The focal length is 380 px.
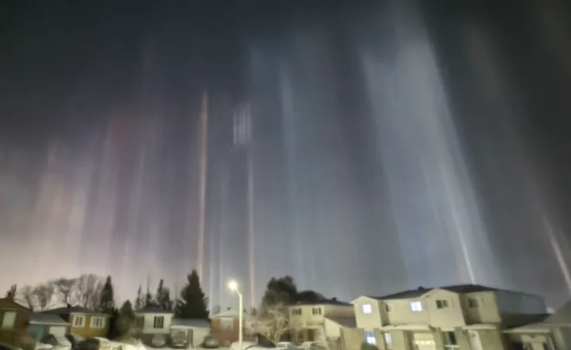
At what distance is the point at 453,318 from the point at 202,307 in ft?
172

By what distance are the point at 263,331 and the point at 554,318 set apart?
38.1 metres

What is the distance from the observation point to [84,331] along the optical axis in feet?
185

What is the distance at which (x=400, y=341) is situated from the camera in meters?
45.6

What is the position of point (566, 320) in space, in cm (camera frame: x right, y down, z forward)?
(2718, 1404, 3656)

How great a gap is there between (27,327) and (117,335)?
17628mm

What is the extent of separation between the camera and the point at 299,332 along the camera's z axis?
62.1 meters

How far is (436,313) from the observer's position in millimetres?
44438

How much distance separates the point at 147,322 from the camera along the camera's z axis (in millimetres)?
61188

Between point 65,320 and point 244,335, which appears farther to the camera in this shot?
point 244,335

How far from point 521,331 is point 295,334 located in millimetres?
33447

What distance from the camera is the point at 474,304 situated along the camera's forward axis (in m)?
42.9

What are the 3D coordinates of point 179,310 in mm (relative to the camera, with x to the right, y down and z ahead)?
(-22268, 28526, 79375)

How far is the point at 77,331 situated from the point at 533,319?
60969 mm

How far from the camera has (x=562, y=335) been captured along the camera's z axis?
36.0m

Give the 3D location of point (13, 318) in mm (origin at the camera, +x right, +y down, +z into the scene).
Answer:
(-33400, 17652, 46469)

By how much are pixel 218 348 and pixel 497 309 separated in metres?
38.7

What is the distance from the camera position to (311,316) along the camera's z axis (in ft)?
203

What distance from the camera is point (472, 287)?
46.2 meters
